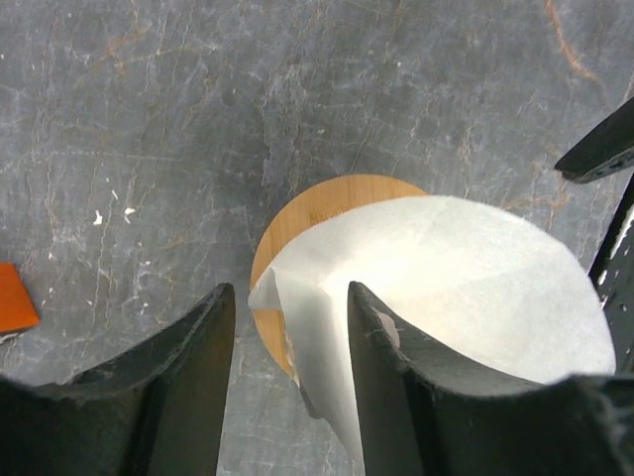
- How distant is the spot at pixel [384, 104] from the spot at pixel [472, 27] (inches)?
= 3.6
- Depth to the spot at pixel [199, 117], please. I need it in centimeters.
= 32.7
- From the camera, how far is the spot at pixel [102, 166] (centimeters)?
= 32.2
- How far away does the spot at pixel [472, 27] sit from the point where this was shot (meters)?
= 0.336
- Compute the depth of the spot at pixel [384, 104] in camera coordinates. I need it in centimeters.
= 33.0
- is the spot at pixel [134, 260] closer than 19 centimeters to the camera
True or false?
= false
